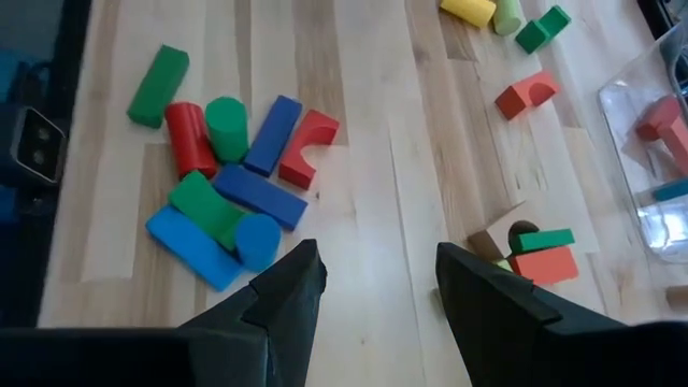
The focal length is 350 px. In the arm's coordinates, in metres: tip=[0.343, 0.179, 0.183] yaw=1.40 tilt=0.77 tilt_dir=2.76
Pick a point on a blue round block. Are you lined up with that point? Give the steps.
Blue round block: pixel (259, 231)
Where the gripper would land, going straight down: (316, 305)
Error right in the image ≈ -0.045 m
Error up in the image ≈ 0.040 m
Image right, in the arm's axes = (cos(yaw), sin(yaw)) = (cos(1.40), sin(1.40)) = (0.170, 0.985)
Image up, in the arm's axes = (-sin(yaw), cos(yaw)) = (-0.985, 0.170)
Move = error right * image right + error up * image up = -0.045 * (0.170, 0.985) + 0.040 * (-0.985, 0.170) = (-0.047, -0.038) m
New position = tip + move = (0.343, 0.179) + (-0.047, -0.038) = (0.296, 0.141) m
Length of the move = sqrt((-0.047)^2 + (-0.038)^2) = 0.060 m
Lined up (within 0.02 m)? 0.060 >= 0.02, so no
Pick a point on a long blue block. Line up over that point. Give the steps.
Long blue block: pixel (271, 140)
Where the gripper would land, going straight down: (316, 305)
Error right in the image ≈ -0.046 m
Error up in the image ≈ 0.134 m
Image right, in the arm's axes = (cos(yaw), sin(yaw)) = (cos(1.40), sin(1.40)) = (0.170, 0.985)
Image up, in the arm's axes = (-sin(yaw), cos(yaw)) = (-0.985, 0.170)
Move = error right * image right + error up * image up = -0.046 * (0.170, 0.985) + 0.134 * (-0.985, 0.170) = (-0.140, -0.023) m
New position = tip + move = (0.343, 0.179) + (-0.140, -0.023) = (0.203, 0.156) m
Length of the move = sqrt((-0.140)^2 + (-0.023)^2) = 0.142 m
Lined up before moving (within 0.02 m)? 0.142 >= 0.02, so no
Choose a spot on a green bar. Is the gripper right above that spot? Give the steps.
Green bar: pixel (161, 82)
Where the gripper would land, going straight down: (316, 305)
Error right in the image ≈ -0.142 m
Error up in the image ≈ 0.176 m
Image right, in the arm's axes = (cos(yaw), sin(yaw)) = (cos(1.40), sin(1.40)) = (0.170, 0.985)
Image up, in the arm's axes = (-sin(yaw), cos(yaw)) = (-0.985, 0.170)
Move = error right * image right + error up * image up = -0.142 * (0.170, 0.985) + 0.176 * (-0.985, 0.170) = (-0.197, -0.110) m
New position = tip + move = (0.343, 0.179) + (-0.197, -0.110) = (0.146, 0.069) m
Length of the move = sqrt((-0.197)^2 + (-0.110)^2) = 0.226 m
Lined up (within 0.02 m)? 0.226 >= 0.02, so no
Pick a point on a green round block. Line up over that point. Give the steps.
Green round block: pixel (226, 111)
Where the gripper would land, going straight down: (316, 305)
Error right in the image ≈ -0.078 m
Error up in the image ≈ 0.128 m
Image right, in the arm's axes = (cos(yaw), sin(yaw)) = (cos(1.40), sin(1.40)) = (0.170, 0.985)
Image up, in the arm's axes = (-sin(yaw), cos(yaw)) = (-0.985, 0.170)
Move = error right * image right + error up * image up = -0.078 * (0.170, 0.985) + 0.128 * (-0.985, 0.170) = (-0.139, -0.055) m
New position = tip + move = (0.343, 0.179) + (-0.139, -0.055) = (0.204, 0.124) m
Length of the move = sqrt((-0.139)^2 + (-0.055)^2) = 0.149 m
Lined up before moving (within 0.02 m)? 0.149 >= 0.02, so no
